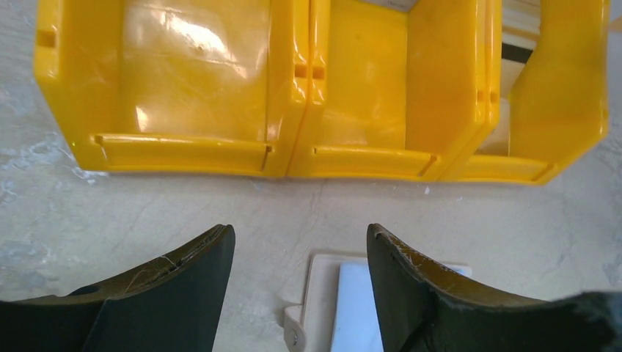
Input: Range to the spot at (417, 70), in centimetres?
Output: Estimated at 25.8 cm.
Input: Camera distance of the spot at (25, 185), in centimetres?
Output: The spot at (25, 185) sits about 19.3 cm away.
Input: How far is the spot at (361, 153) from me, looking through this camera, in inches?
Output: It's about 8.4 in away.
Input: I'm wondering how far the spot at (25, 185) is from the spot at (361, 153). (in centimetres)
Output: Best guess: 21.3 cm.
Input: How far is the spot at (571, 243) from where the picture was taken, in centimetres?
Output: Its depth is about 33.9 cm.
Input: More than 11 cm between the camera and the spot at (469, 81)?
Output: Yes
